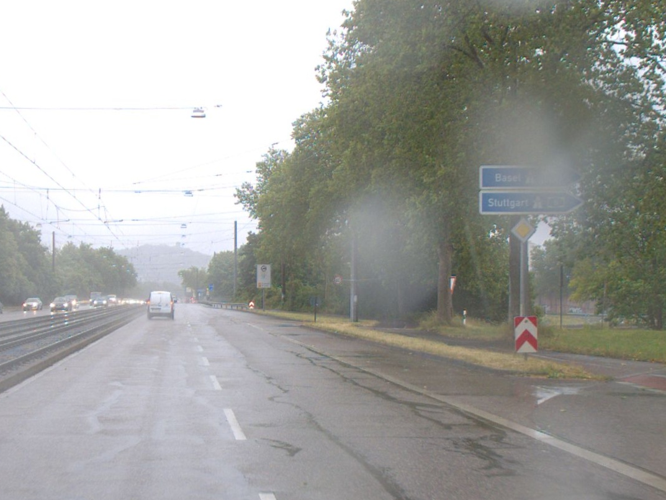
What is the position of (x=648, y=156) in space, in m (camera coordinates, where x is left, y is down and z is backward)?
(-10.49, -2.97, -34.86)

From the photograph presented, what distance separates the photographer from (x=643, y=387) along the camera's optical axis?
61.0 ft

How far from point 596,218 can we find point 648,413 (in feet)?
71.9

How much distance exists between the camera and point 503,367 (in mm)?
22106

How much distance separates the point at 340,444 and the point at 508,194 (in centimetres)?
1551

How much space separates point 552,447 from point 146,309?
2159 inches

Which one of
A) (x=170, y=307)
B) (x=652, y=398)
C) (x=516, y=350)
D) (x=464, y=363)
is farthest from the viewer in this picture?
(x=170, y=307)

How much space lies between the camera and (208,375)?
19.8 meters

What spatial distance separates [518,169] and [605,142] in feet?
31.8

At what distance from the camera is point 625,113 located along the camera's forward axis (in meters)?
35.3

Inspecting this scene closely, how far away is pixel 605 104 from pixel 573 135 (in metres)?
3.24

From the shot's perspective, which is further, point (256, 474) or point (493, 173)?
point (493, 173)

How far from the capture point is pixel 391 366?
23.0 m

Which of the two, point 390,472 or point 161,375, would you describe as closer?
point 390,472

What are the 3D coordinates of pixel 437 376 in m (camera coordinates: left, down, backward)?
(-2.09, 2.41, -20.26)

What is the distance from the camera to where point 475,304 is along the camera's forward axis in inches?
999

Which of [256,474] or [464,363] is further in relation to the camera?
[464,363]

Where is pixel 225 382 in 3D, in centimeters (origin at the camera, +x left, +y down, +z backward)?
(198, 230, -1818)

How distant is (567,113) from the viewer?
3014 cm

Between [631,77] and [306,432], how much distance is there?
28.1 m

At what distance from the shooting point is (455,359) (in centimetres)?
2511

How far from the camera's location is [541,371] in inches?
823

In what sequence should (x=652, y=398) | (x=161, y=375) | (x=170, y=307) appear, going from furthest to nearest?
(x=170, y=307), (x=161, y=375), (x=652, y=398)
